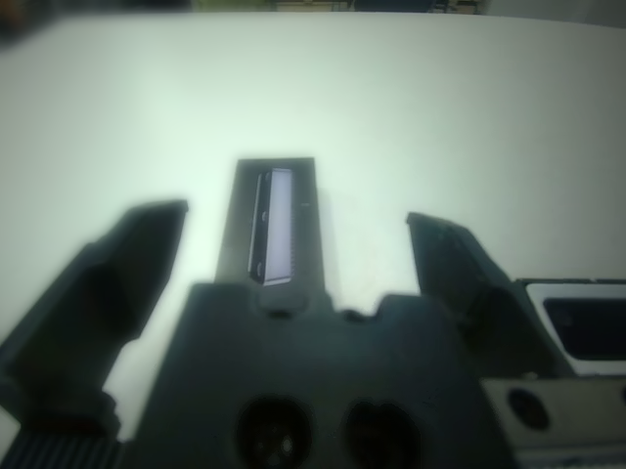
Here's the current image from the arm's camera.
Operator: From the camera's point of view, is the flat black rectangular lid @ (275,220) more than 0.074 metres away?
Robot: Yes
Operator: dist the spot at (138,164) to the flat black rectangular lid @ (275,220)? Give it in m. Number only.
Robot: 0.152
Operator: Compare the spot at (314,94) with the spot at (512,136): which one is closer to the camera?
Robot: spot at (512,136)
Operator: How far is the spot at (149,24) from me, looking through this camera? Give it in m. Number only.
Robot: 0.499
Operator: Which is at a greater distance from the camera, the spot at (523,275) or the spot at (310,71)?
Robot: spot at (310,71)
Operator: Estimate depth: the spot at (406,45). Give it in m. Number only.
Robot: 0.389
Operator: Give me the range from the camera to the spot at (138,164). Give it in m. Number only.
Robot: 0.242
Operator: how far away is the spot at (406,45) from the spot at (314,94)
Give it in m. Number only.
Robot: 0.186
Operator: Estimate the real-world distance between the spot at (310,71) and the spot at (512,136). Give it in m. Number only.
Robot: 0.225
